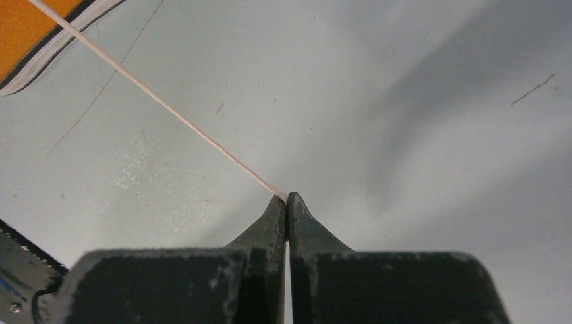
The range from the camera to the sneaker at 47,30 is 159 mm.
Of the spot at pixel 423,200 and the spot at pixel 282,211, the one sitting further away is the spot at pixel 423,200.
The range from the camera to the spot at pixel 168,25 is 179 mm.
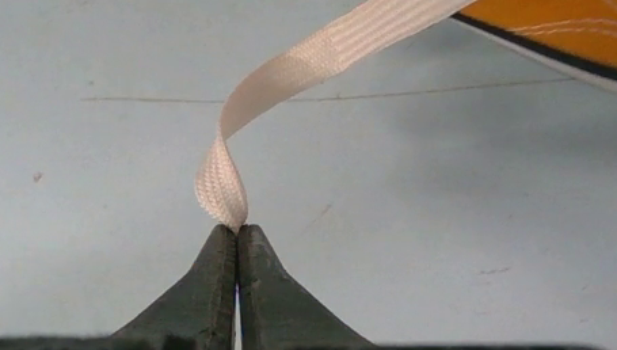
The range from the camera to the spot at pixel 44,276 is 219 mm.
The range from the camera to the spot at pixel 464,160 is 197 mm.
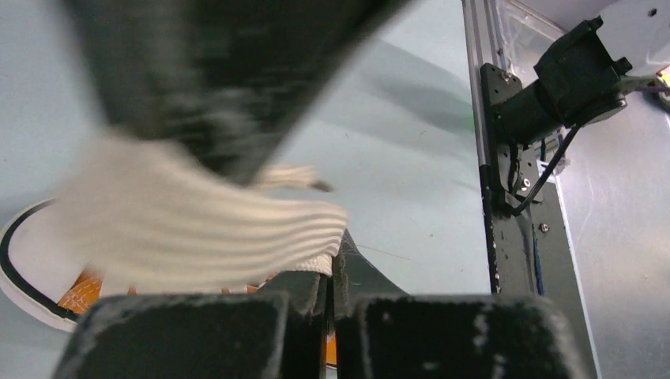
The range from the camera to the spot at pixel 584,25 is 317 mm.
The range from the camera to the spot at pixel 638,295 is 425 mm.
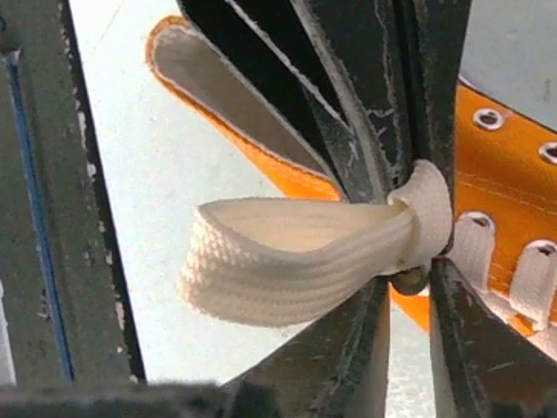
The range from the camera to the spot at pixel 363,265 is 115 mm.
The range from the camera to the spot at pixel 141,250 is 349 mm.
